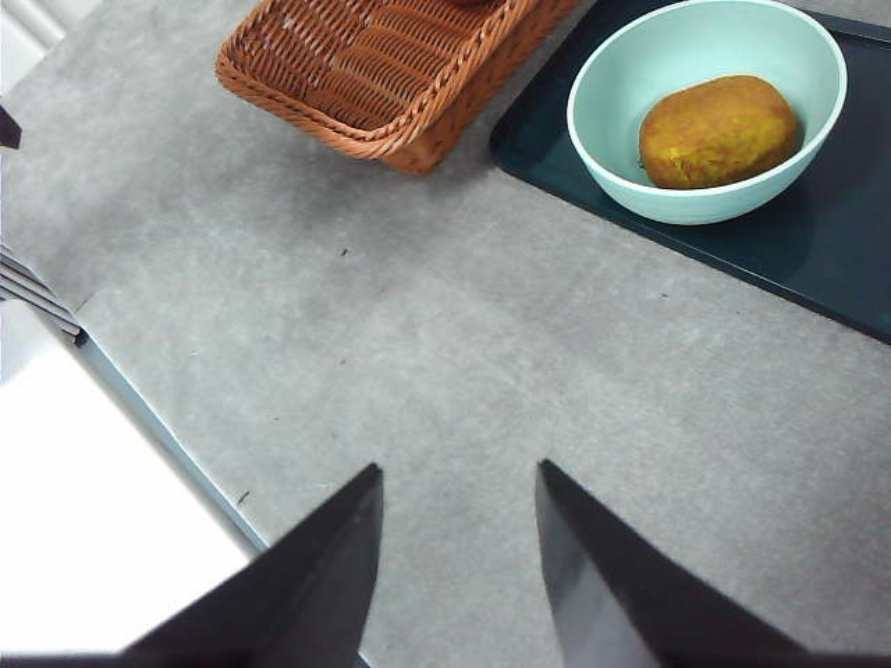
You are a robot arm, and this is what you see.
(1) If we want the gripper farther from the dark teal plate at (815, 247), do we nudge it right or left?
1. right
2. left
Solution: 2
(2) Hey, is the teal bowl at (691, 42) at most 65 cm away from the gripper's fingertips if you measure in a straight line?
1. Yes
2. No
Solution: 1
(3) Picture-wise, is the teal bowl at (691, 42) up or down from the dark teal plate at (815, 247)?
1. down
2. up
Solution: 2
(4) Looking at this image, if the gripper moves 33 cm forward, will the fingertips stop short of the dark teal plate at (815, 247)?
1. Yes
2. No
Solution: 2
